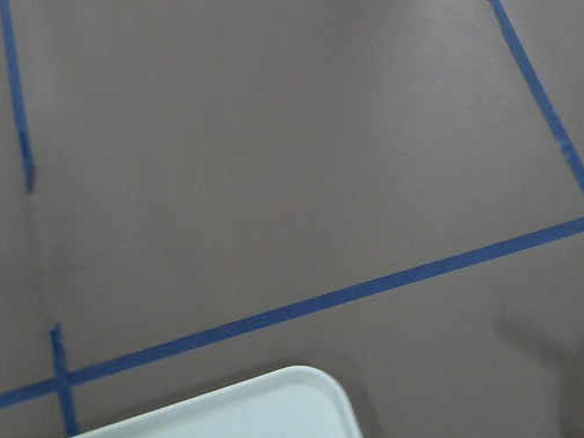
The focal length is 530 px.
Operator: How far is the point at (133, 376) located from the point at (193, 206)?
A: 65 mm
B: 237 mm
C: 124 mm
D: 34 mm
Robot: C
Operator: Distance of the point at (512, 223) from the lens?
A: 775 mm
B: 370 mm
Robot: B
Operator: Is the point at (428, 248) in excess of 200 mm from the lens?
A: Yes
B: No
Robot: A
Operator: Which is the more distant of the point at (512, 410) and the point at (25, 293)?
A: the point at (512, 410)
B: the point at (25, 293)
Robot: B
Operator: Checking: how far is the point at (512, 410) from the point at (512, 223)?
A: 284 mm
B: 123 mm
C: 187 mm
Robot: B
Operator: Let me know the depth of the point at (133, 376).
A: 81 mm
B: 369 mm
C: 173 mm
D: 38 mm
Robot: B
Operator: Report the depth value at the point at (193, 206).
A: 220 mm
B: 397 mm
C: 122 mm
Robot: B
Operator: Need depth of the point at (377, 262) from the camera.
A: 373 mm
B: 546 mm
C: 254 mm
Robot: A
